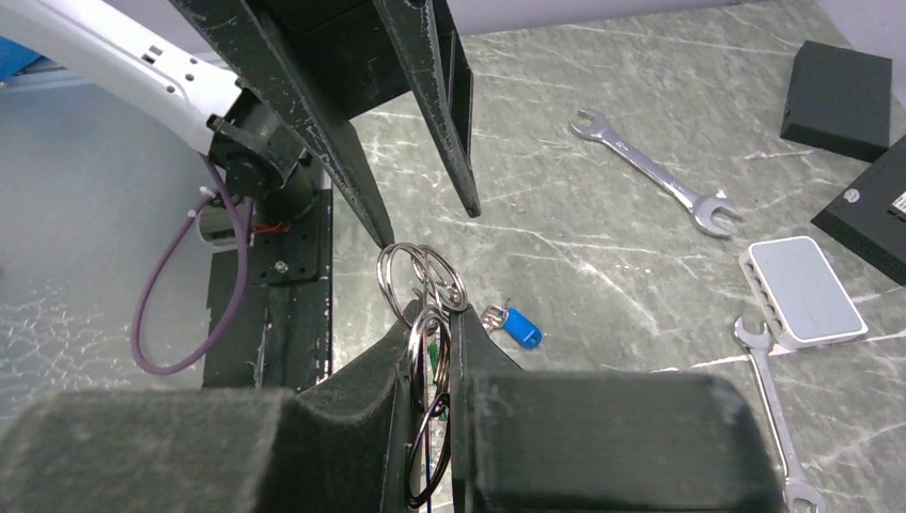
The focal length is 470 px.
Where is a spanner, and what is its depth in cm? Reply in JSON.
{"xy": [703, 205], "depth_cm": 49.9}
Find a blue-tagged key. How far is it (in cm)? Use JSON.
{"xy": [501, 317], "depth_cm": 45.0}
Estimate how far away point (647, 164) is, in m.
0.53
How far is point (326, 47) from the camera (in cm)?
18.9
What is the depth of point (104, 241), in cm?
51.3
